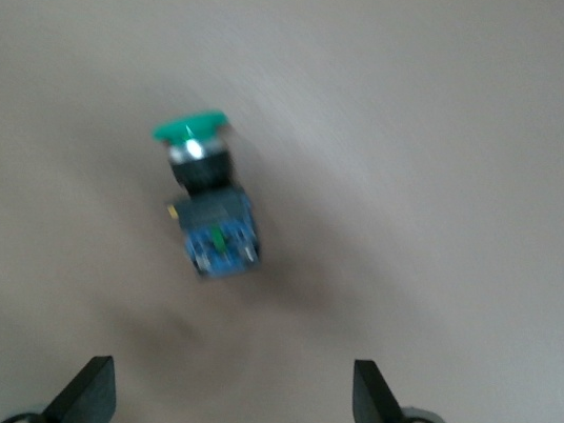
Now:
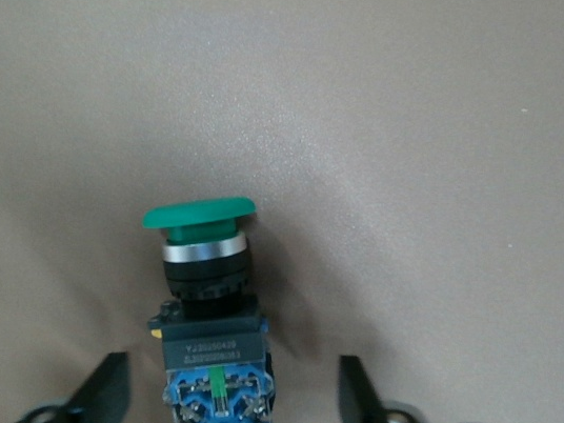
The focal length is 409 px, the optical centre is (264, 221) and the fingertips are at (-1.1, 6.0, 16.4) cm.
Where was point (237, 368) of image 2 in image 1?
[229, 227]
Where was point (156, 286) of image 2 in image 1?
[169, 188]
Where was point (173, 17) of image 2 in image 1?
[162, 3]
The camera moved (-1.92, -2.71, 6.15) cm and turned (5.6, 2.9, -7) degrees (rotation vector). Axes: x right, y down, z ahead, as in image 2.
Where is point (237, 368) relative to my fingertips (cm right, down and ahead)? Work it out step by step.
Same point in image 1: (229, 227)
Lens distortion: small
Corrected for the turn = (229, 227) rotated by (-5.6, -2.9, 7) degrees = (205, 262)
Shift in y = 262 - 368 = -106 px
Pixels from centre = 262 - 221 = 41 px
Depth = (focal length * move down - pixels from centre * move ahead) / shift = (409 * (-2.71) - 41 * 6.15) / (-106) = (-1108.39 - 252.15) / (-106) = -1360.54 / (-106) = 12.8 cm
Right of the camera = (x - centre x) * depth / focal length = (237 - 264) * 12.8 / 409 = -0.8 cm
Down from the camera = (y - centre y) * depth / focal length = (368 - 221) * 12.8 / 409 = 4.6 cm
Offset = (right, down, depth) - fingertips = (-0.8, 4.6, 12.8) - (-1.1, 6.0, 16.4) = (0.3, -1.4, -3.6) cm
If I closed now, would that point be between the fingertips? maybe
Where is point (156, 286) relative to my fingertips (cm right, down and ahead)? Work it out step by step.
Same point in image 1: (169, 188)
Lens distortion: small
Corrected for the turn = (169, 188) rotated by (-5.6, -2.9, 7) degrees = (150, 215)
Shift in y = 215 - 286 = -71 px
Pixels from centre = 215 - 221 = -6 px
Depth = (focal length * move down - pixels from centre * move ahead) / shift = (409 * (-2.71) - (-6) * 6.15) / (-71) = (-1108.39 - (-36.9)) / (-71) = -1071.49 / (-71) = 15.1 cm
Right of the camera = (x - centre x) * depth / focal length = (156 - 264) * 15.1 / 409 = -4.0 cm
Down from the camera = (y - centre y) * depth / focal length = (286 - 221) * 15.1 / 409 = 2.4 cm
Offset = (right, down, depth) - fingertips = (-4.0, 2.4, 15.1) - (-1.1, 6.0, 16.4) = (-2.9, -3.6, -1.3) cm
If I closed now, would that point be between the fingertips? no
